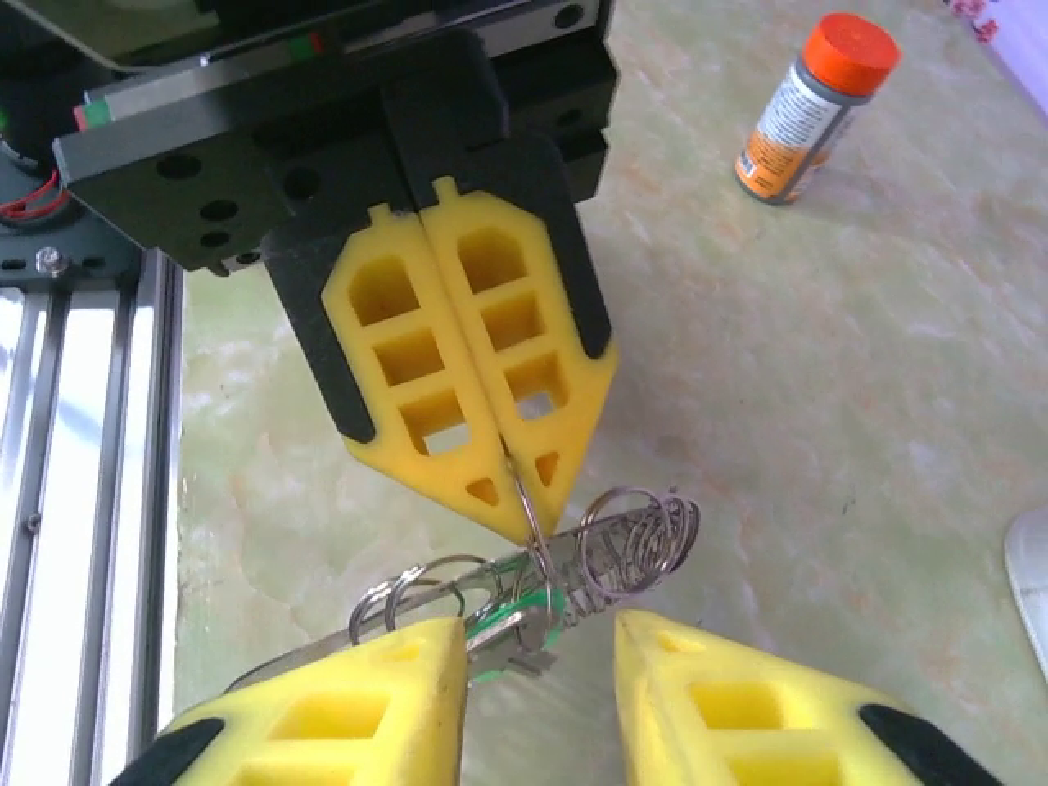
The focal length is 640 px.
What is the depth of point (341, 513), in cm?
29.3
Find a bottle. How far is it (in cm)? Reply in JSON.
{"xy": [849, 56], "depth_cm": 35.6}
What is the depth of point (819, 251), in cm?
43.6
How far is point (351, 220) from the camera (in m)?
0.11
